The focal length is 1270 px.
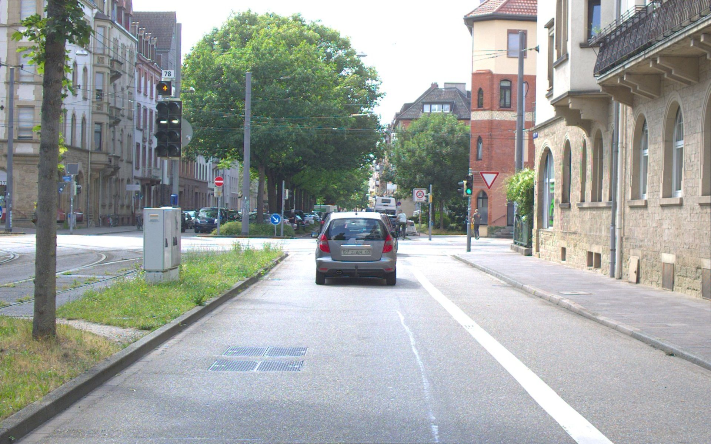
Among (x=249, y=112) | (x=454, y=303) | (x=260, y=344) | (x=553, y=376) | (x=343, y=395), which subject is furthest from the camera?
(x=249, y=112)

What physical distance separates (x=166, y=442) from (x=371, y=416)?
5.99 ft

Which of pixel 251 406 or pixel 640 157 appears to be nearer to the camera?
pixel 251 406

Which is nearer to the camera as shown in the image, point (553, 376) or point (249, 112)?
point (553, 376)

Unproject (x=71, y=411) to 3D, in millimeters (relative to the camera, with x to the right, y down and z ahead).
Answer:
(-2135, 1464, 9613)

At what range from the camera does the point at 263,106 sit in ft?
252

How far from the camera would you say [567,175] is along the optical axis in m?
39.9

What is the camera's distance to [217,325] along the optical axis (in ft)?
56.4

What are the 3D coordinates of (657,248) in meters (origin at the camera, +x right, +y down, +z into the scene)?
(6.53, 0.67, 27.22)

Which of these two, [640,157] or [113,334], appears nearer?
[113,334]

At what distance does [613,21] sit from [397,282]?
348 inches

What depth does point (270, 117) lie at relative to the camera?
76965 millimetres

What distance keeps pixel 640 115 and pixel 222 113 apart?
49017mm

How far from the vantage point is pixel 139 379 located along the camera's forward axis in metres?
11.6

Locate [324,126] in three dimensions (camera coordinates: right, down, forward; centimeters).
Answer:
(-174, -558, 7815)

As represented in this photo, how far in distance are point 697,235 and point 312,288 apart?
7649mm

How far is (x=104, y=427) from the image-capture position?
9000 mm

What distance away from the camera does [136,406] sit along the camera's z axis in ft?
32.6

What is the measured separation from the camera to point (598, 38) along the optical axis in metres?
31.8

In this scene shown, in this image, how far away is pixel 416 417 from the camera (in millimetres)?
9603

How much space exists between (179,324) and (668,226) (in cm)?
1362

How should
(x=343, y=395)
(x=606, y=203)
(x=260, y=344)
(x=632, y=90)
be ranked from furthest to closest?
1. (x=606, y=203)
2. (x=632, y=90)
3. (x=260, y=344)
4. (x=343, y=395)

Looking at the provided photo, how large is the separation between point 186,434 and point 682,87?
1881 centimetres
